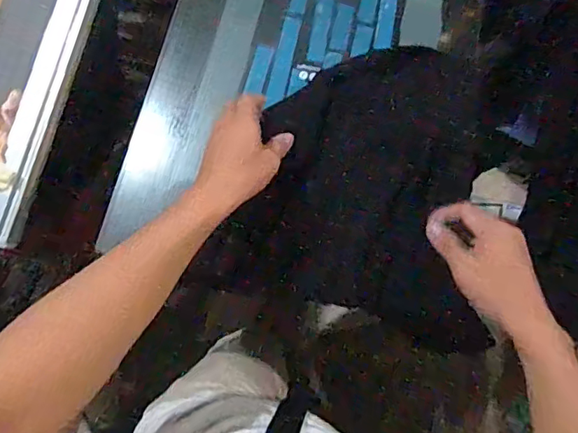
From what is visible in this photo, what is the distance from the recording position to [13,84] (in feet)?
2.022

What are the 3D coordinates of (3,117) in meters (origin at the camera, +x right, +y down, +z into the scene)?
(-0.334, -0.122, 0.602)

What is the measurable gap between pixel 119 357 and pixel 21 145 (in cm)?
29.8

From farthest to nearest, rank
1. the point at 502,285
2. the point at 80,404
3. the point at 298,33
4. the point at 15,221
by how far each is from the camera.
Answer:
the point at 298,33, the point at 15,221, the point at 502,285, the point at 80,404

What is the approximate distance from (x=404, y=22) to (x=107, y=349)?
0.525m

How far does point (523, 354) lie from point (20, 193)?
539mm

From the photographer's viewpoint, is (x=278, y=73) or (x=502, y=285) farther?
(x=278, y=73)

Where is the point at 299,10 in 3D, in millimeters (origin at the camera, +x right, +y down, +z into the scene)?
(14, -287, 670)

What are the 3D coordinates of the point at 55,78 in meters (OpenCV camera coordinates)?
(-0.281, -0.170, 0.607)

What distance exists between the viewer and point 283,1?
674mm

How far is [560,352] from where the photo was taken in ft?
1.471

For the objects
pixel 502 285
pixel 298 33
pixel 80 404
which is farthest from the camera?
pixel 298 33

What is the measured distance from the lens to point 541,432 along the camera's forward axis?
0.452 meters

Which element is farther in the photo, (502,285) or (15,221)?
(15,221)

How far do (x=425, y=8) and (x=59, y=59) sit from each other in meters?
0.482

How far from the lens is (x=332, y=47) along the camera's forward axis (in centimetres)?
64.7

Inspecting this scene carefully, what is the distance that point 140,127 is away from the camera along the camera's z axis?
2.060 feet

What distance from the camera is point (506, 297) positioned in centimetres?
47.7

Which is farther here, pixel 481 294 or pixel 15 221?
pixel 15 221

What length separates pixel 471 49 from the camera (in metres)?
0.607

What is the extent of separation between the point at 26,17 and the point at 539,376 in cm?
69.8

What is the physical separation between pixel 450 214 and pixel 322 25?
1.050ft

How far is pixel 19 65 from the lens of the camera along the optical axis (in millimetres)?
628
